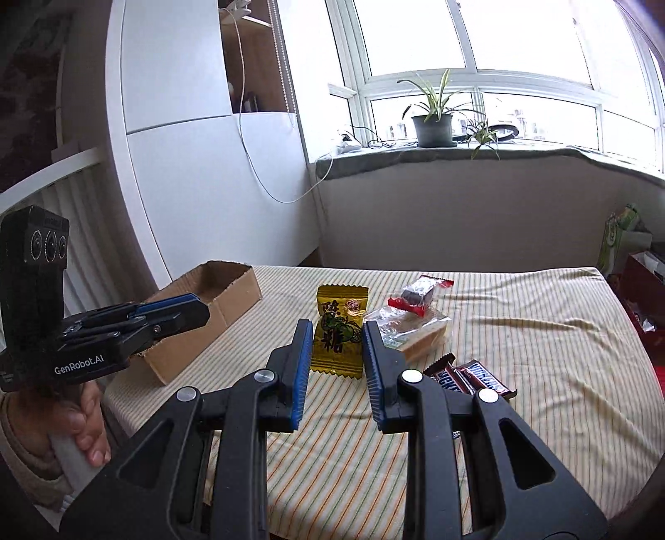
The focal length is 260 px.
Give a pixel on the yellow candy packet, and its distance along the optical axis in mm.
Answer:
[339,329], 124 mm

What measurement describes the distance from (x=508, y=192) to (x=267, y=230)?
29.55 inches

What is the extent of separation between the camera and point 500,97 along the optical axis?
102.1 centimetres

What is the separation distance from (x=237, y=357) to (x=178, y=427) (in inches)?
11.95

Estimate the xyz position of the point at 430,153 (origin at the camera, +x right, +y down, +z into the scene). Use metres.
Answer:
(0.297, -0.334, 0.696)

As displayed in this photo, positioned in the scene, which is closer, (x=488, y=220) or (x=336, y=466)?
(x=336, y=466)

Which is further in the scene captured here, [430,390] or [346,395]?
[346,395]

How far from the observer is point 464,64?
1.000 metres

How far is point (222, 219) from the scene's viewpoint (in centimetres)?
58.7

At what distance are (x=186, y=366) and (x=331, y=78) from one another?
58.42 inches

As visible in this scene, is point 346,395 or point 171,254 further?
point 171,254

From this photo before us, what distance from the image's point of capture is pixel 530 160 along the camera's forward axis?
557 millimetres

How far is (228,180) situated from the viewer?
1.933 ft

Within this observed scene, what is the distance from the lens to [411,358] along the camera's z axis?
0.265 meters

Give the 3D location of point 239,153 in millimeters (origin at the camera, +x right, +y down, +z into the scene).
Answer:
(-253, -291, 609)

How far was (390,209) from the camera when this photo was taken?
836 millimetres

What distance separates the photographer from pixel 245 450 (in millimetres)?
48

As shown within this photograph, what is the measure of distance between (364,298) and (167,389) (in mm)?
332
